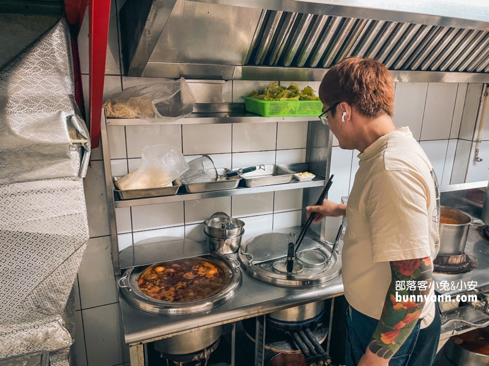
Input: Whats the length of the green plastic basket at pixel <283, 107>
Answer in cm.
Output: 32.8cm end to end.
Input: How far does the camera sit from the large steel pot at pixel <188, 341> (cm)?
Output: About 180.0cm.
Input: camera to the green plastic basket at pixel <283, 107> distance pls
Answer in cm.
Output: It's roughly 195.8cm from the lens.
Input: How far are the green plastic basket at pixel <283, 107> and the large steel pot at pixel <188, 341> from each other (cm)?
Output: 101.5cm
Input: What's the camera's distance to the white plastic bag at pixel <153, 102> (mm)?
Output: The depth is 1759mm.
